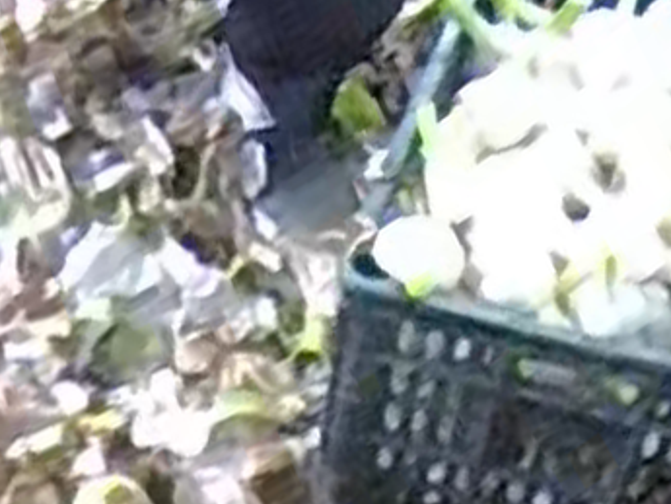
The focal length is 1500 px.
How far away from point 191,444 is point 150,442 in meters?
0.03

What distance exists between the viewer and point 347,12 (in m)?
1.16

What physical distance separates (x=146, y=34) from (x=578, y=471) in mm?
664

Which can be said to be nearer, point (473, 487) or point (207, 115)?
point (473, 487)

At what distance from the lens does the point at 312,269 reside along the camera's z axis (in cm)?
121.5

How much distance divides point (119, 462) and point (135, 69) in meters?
0.41

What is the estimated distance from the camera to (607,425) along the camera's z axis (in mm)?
903

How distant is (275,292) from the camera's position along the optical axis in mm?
1190

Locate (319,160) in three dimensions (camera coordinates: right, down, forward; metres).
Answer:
(-0.013, -0.075, 1.234)

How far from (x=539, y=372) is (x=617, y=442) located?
6.8cm

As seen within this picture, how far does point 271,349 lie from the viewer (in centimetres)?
113.6

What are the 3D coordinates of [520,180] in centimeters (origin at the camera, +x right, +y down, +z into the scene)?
(12.0, -4.7, 97.4)

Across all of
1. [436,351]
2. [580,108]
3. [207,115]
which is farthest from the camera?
[207,115]

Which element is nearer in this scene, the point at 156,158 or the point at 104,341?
the point at 104,341

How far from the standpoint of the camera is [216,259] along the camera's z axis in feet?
3.81

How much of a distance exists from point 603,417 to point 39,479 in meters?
0.37

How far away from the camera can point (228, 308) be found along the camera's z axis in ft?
3.75

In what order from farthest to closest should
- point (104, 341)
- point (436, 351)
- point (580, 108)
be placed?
point (104, 341) > point (580, 108) > point (436, 351)

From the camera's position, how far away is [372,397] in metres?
0.94

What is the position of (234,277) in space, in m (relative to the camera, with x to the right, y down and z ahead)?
(-0.079, 0.020, 1.162)

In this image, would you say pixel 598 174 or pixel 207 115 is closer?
pixel 598 174

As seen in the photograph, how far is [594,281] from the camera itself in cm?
91.9

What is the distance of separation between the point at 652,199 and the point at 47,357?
452 mm
